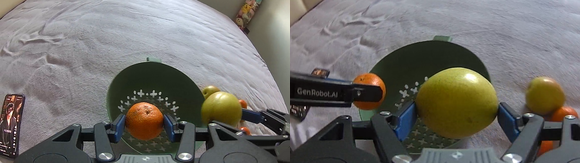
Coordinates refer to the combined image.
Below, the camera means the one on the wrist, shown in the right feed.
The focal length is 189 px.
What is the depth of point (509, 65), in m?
0.369
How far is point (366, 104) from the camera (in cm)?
19.6
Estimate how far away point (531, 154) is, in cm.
6.4
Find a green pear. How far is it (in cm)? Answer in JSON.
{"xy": [457, 102], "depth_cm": 11.7}
